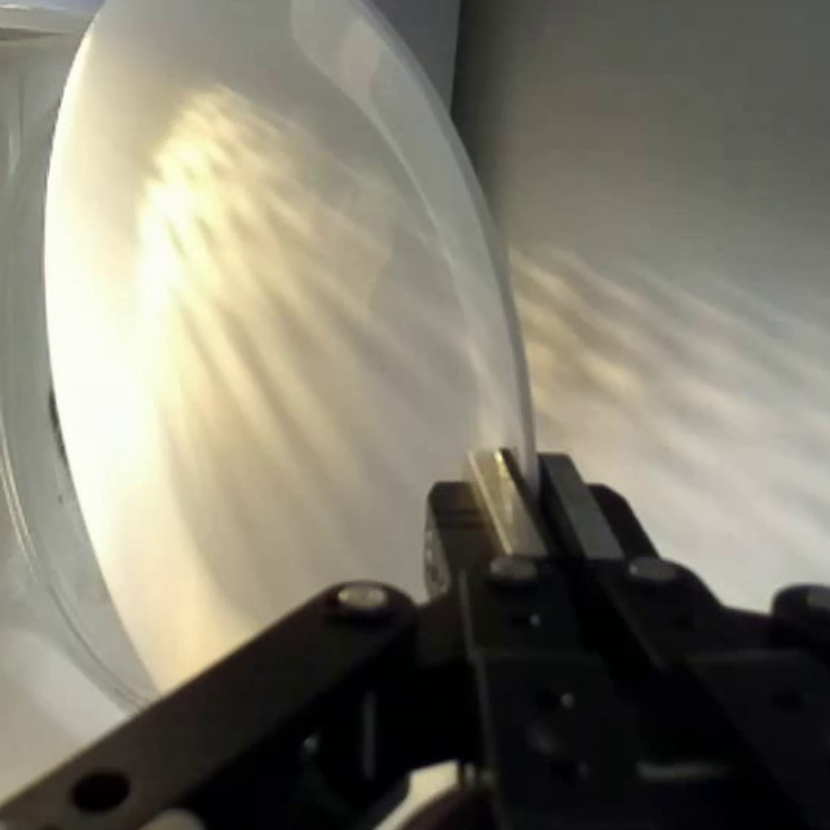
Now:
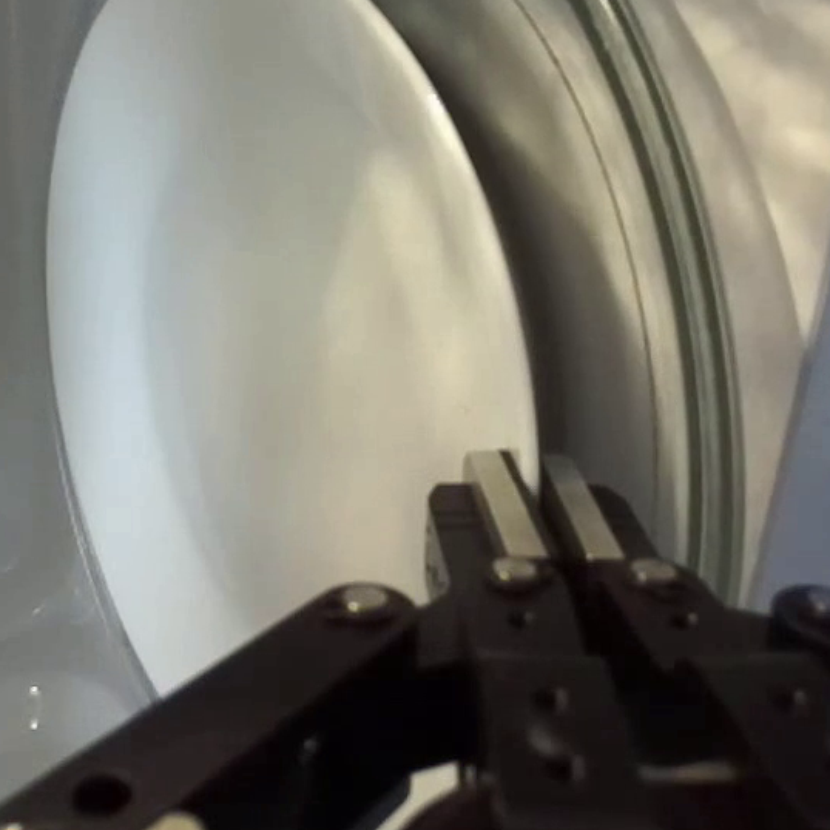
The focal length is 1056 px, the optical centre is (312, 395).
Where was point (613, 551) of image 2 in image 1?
on the gripper
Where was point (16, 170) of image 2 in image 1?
out of view
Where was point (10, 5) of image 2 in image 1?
out of view
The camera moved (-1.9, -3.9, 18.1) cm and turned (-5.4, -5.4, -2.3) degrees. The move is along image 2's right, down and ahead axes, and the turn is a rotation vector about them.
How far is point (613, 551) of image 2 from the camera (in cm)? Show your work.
In image 1: it moves with the camera, so can't triangulate
Depth by eye ≈ 13.7 cm
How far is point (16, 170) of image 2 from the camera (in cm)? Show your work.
In image 1: out of view, so can't triangulate
Depth by eye ≈ 35.2 cm
